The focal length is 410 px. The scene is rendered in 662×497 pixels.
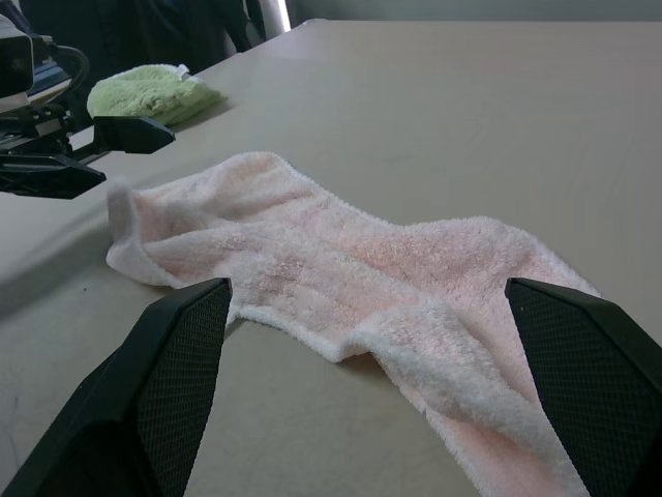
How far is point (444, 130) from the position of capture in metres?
0.38

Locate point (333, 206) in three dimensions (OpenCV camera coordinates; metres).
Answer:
(0.006, -0.034, 0.324)

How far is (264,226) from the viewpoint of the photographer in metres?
0.31

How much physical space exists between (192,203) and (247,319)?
0.17 metres

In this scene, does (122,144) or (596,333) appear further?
(122,144)

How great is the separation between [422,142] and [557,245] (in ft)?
0.55

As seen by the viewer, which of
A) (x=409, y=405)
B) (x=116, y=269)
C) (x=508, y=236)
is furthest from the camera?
(x=116, y=269)

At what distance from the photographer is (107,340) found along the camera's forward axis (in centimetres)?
27.0

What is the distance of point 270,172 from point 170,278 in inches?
5.75

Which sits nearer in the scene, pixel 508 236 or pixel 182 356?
pixel 182 356

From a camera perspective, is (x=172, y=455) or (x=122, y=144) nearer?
(x=172, y=455)

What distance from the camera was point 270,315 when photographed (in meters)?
0.25

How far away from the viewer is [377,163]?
1.179 feet

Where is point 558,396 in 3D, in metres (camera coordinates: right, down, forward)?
(0.046, 0.029, 0.080)

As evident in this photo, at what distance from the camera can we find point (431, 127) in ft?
1.27

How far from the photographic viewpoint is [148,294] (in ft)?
0.96

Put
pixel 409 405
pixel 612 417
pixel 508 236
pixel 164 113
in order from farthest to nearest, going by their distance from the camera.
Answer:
pixel 164 113 > pixel 508 236 > pixel 409 405 > pixel 612 417

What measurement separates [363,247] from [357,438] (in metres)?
0.13

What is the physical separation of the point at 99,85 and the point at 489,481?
60.8cm

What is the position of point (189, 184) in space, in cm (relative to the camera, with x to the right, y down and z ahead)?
(-13.6, -6.4, 40.3)

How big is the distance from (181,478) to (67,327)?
271 mm

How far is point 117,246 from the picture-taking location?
32.7 cm

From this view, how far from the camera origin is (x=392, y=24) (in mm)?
712
